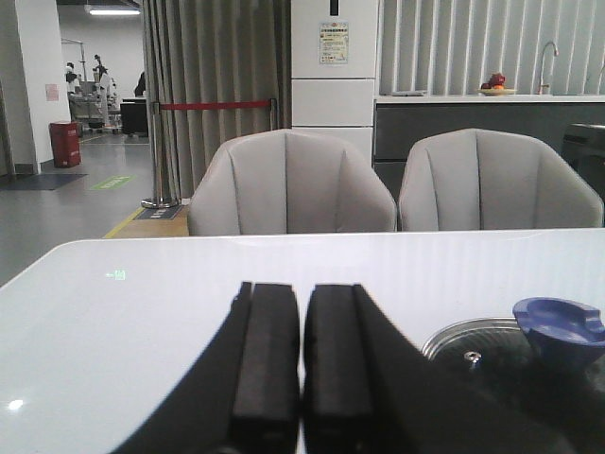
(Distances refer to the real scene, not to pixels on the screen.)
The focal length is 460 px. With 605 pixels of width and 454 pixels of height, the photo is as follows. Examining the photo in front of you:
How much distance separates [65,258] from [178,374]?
39.4 centimetres

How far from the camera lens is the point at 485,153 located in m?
1.219

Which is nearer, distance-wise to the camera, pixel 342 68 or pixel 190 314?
pixel 190 314

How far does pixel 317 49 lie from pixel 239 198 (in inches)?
90.33

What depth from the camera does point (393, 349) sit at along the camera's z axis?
3.23 inches

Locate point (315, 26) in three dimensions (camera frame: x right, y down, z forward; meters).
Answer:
(0.079, -1.207, 3.123)

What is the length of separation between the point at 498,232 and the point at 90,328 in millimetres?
725

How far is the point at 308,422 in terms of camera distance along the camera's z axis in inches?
3.05

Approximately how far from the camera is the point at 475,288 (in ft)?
2.162

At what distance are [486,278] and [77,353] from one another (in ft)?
1.797

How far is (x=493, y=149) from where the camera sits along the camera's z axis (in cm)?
121.3

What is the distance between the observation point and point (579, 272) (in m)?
0.709

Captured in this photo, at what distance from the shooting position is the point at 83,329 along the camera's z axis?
0.549 m

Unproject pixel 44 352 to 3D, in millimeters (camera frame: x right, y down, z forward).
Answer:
(-278, 157, 503)

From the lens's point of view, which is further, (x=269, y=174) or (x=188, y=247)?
(x=269, y=174)

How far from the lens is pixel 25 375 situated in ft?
1.514
